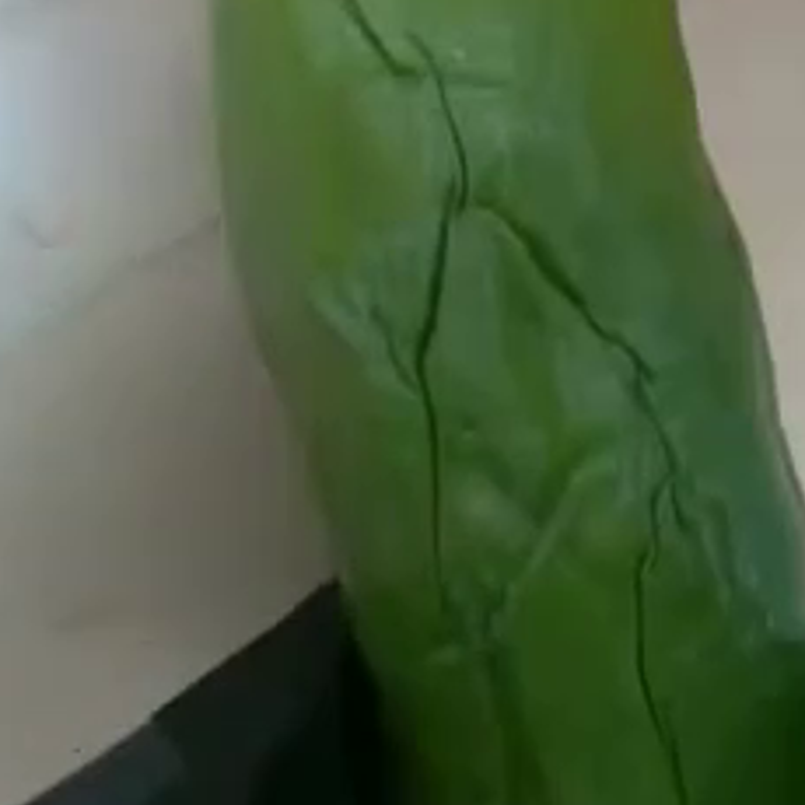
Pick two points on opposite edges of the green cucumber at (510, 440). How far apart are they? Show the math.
Physical size ≈ 3.5 cm
Endpoints: (320, 490), (770, 373)
Apparent size = sqrt((770 - 320)^2 + (490 - 373)^2) = 465 px
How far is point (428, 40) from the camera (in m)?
0.073
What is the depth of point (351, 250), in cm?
7.6
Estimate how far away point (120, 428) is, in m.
0.106
